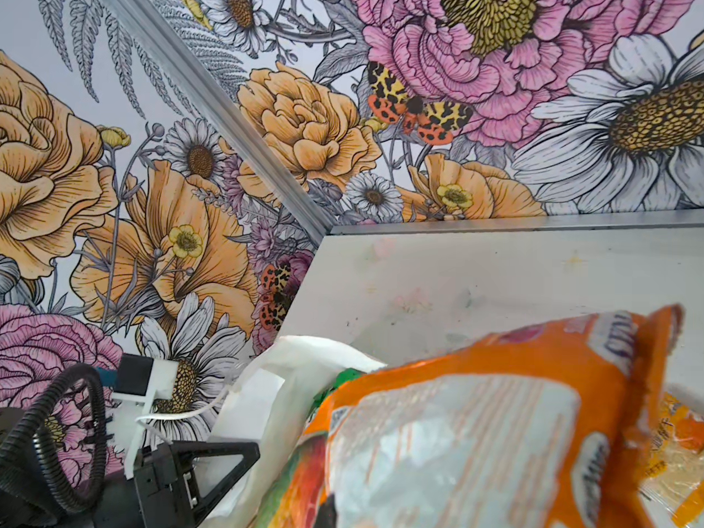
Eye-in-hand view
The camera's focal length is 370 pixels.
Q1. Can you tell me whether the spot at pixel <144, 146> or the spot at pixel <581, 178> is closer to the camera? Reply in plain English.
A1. the spot at pixel <581, 178>

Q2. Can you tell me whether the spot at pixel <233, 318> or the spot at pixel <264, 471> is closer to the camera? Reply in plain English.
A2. the spot at pixel <264, 471>

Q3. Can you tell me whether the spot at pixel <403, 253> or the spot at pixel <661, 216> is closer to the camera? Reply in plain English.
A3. the spot at pixel <661, 216>

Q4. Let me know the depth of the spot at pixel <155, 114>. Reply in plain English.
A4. Looks like 0.650 metres.

